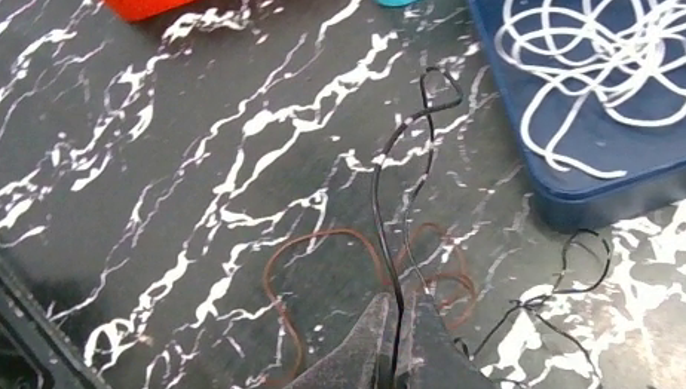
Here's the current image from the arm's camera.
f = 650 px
farther item, the spot at [18, 146] vs the spot at [409, 15] = The spot at [18, 146]
line length the spot at [18, 146] to the spot at [409, 15] = 0.298 metres
the spot at [360, 256] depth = 0.382 metres
the spot at [253, 196] range from camera = 0.421 metres
Euclidean distance the spot at [214, 63] to the spot at [253, 196] = 0.108 metres
the spot at [351, 8] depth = 0.444 metres
the spot at [214, 63] depth (from camera) = 0.468 metres
